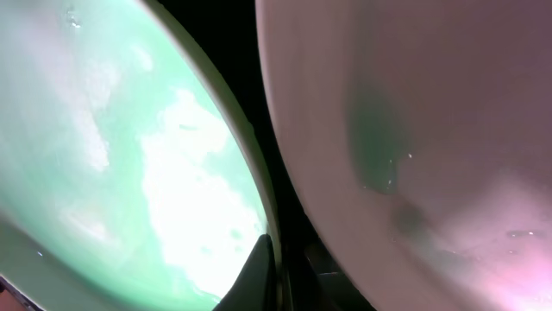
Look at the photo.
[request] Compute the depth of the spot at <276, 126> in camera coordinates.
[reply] Approximately 7.8 cm.
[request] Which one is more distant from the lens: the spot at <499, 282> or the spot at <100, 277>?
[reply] The spot at <100, 277>.
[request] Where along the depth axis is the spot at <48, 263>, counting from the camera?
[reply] Approximately 15.9 cm.
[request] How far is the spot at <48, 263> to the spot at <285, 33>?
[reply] Approximately 18.5 cm.
